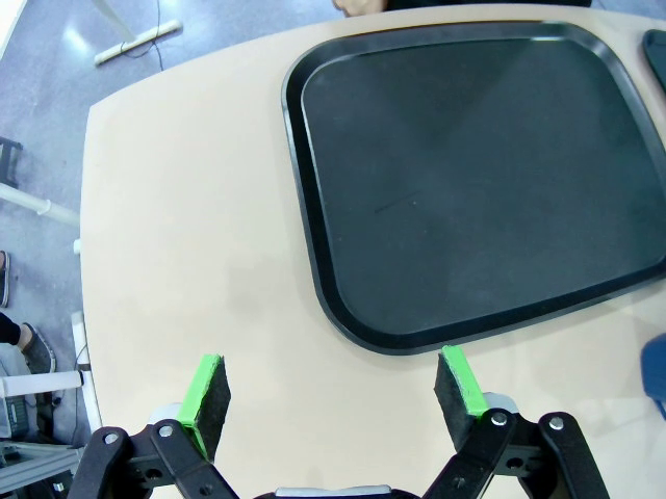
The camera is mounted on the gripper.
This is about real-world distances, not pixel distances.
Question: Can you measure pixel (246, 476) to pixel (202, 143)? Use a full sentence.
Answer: The Euclidean distance from pixel (246, 476) to pixel (202, 143) measures 274 mm.

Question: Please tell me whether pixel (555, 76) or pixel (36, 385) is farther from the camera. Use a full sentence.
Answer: Of pixel (555, 76) and pixel (36, 385), the more remote from the camera is pixel (36, 385).

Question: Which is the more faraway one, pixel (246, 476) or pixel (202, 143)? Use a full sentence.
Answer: Between pixel (246, 476) and pixel (202, 143), the one lying at greater depth is pixel (202, 143).

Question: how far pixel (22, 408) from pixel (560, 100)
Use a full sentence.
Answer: A string stretched from pixel (22, 408) to pixel (560, 100) would measure 1914 mm.

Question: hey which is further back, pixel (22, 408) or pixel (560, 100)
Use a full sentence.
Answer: Of pixel (22, 408) and pixel (560, 100), the one farther from the camera is pixel (22, 408).

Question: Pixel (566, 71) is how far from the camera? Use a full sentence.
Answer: Seen from the camera, pixel (566, 71) lies at a depth of 278 mm.

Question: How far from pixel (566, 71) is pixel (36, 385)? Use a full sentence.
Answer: Measured in 3D, the distance from pixel (36, 385) to pixel (566, 71) is 1410 mm.

